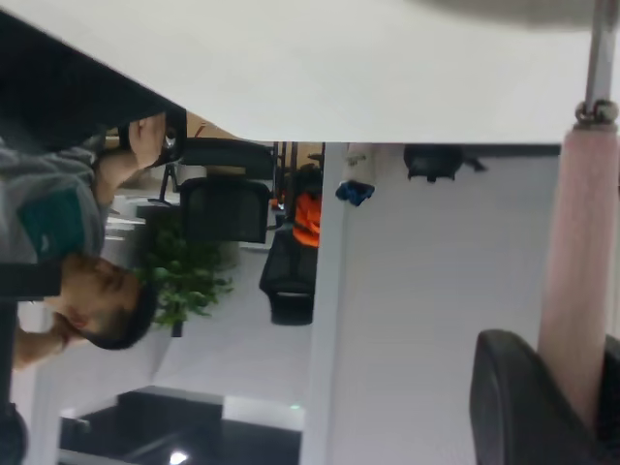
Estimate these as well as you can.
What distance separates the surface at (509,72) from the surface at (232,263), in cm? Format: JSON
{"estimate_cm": 424.2}

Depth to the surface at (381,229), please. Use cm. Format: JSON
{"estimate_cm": 150.4}

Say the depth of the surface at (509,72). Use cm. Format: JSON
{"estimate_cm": 38.5}

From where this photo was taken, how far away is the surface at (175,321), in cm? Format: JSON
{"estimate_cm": 464.8}

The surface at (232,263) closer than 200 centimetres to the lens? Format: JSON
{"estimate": false}

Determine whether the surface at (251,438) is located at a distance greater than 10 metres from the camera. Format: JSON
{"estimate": false}

